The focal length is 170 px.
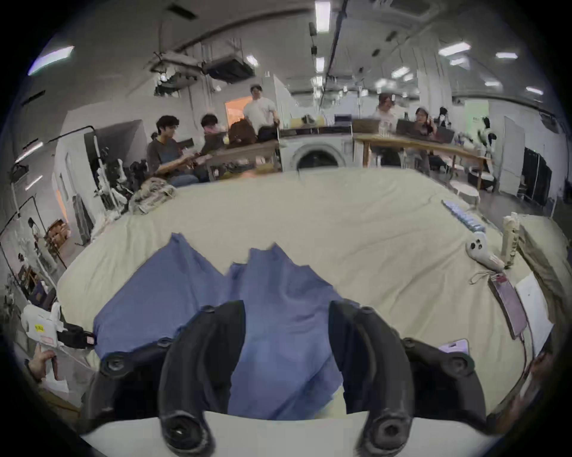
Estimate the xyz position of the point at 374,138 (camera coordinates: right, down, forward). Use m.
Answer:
(0.676, -0.690, 1.068)

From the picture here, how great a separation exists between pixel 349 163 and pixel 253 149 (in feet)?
2.653

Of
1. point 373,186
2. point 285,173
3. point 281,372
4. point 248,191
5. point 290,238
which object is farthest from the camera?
point 285,173

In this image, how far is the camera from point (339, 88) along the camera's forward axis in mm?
5474

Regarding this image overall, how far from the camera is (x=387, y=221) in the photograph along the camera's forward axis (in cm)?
40.3

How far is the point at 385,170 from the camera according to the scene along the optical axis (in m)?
0.845

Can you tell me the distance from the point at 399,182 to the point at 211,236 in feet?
2.600

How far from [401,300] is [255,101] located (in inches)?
125.72

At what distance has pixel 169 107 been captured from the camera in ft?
12.146

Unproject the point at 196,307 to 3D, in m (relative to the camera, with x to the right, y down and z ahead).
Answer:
(-0.156, 0.137, 0.248)

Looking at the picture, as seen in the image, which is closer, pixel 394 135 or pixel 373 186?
pixel 373 186

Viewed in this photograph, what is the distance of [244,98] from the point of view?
4.793 m

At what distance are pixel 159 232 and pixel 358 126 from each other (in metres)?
1.759

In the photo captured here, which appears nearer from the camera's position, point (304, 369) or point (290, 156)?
point (304, 369)

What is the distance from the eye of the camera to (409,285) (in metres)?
0.235

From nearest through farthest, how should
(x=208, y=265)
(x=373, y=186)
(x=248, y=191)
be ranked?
(x=208, y=265) < (x=373, y=186) < (x=248, y=191)

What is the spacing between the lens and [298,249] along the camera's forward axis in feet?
1.191

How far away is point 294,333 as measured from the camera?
0.645 feet

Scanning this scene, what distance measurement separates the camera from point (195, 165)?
5.336ft

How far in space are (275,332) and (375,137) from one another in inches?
56.58

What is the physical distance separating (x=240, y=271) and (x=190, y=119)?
6763 millimetres

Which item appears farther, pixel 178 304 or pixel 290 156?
pixel 290 156

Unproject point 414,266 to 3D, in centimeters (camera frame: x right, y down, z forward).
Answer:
(25.3, 7.4, 26.5)
